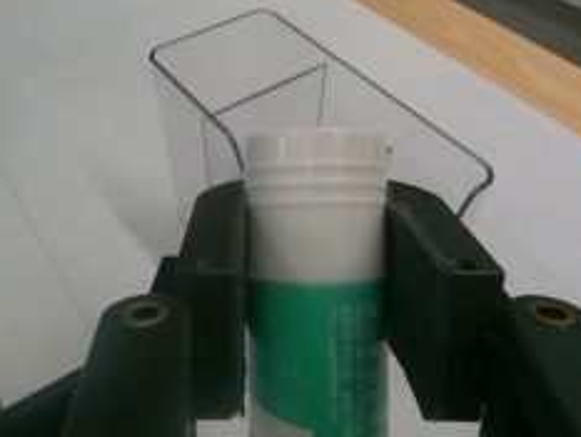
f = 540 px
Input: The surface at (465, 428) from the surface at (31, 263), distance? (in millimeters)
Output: 214 millimetres
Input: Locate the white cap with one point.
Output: (315, 273)
